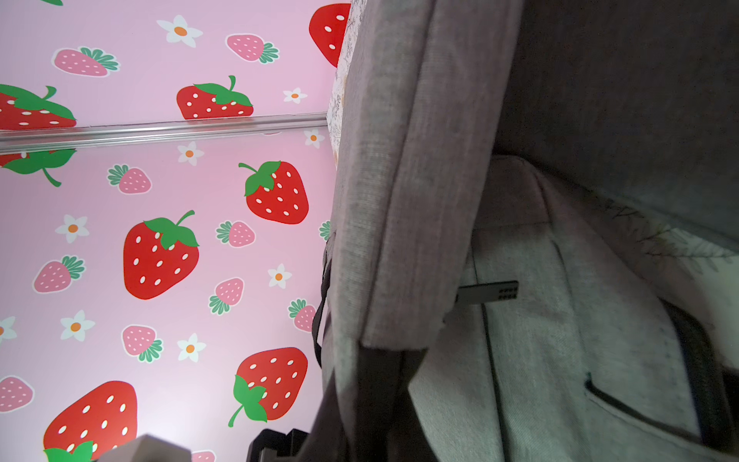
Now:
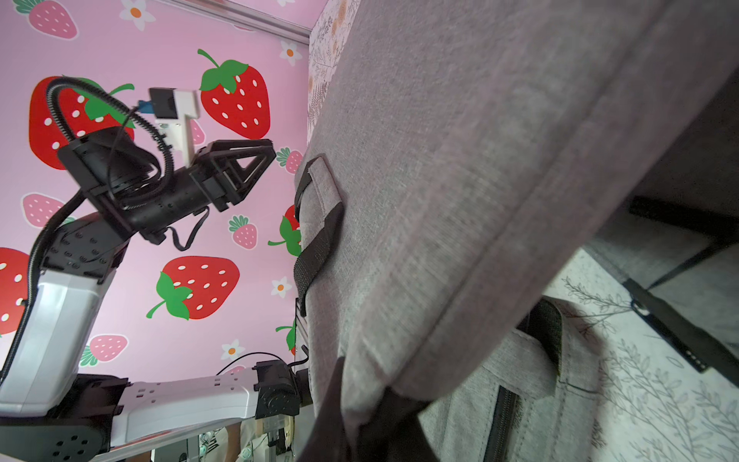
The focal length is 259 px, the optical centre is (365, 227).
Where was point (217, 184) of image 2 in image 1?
moved
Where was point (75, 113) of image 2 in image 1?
[154, 248]
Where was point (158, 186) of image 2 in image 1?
moved
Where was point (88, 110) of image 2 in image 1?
[163, 243]
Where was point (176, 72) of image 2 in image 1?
[224, 188]
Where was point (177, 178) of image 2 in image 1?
moved
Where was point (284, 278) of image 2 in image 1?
hidden
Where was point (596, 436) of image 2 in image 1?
out of view
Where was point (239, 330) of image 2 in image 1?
hidden
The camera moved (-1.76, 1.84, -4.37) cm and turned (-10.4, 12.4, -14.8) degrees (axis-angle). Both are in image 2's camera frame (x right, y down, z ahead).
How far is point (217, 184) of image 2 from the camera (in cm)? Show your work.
Match in image 1: it moved, so can't triangulate
Depth by eye ~ 31.5 cm
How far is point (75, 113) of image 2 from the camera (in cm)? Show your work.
Match in image 1: (154, 248)
Lens distortion: small, but non-square pixels can throw off triangulation
Depth by eye ~ 55.7 cm
